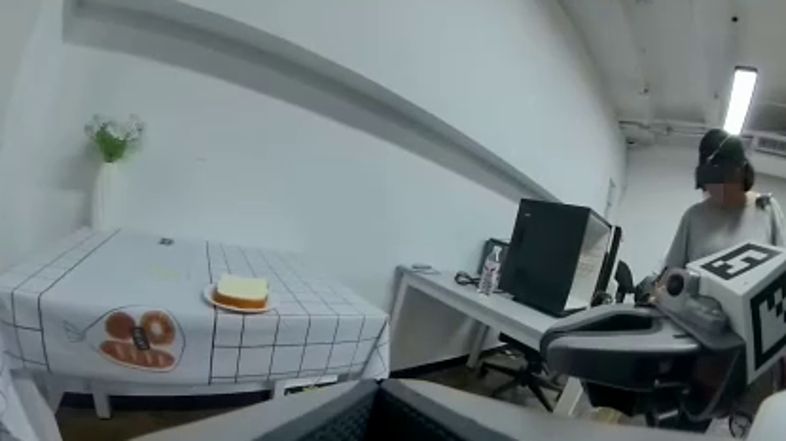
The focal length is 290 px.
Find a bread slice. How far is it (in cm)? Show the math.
Pixel: (237, 292)
Edge pixels: (215, 289), (268, 295)
Span in pixels = √((268 − 215)² + (295 − 289)²) = 53 px
Actual span ≈ 9.9 cm
Distance from the camera = focal length × actual span ÷ span in pixels = 290 × 9.9 ÷ 53 = 54.2 cm
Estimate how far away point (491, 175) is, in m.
1.58
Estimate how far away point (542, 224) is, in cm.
112.6
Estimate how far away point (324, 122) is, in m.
0.94
